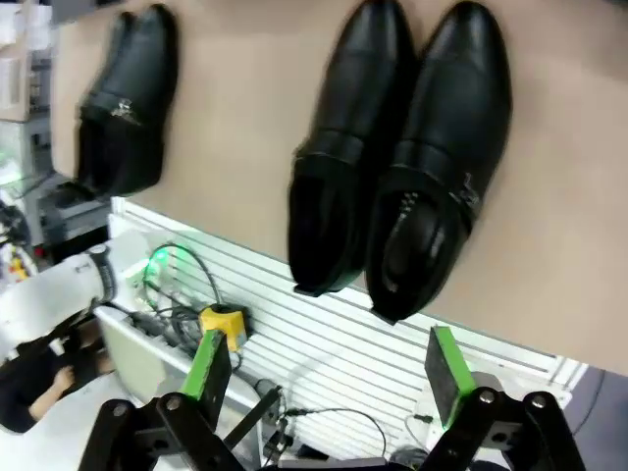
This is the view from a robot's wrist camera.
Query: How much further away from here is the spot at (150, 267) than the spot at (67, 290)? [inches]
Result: Roughly 6.7 inches
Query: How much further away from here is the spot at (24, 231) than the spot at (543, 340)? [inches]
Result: Roughly 40.6 inches
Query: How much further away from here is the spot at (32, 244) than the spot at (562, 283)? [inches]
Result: Roughly 42.9 inches
